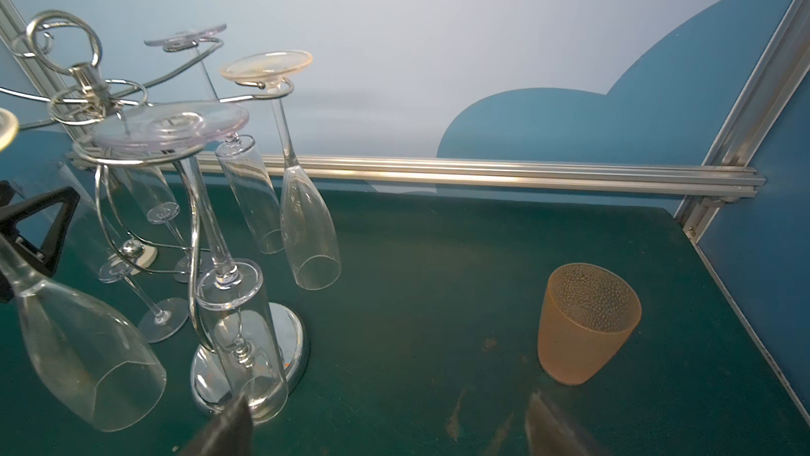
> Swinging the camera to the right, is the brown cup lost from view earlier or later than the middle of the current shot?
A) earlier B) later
B)
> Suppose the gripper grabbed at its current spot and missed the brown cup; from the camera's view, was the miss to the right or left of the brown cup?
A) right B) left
B)
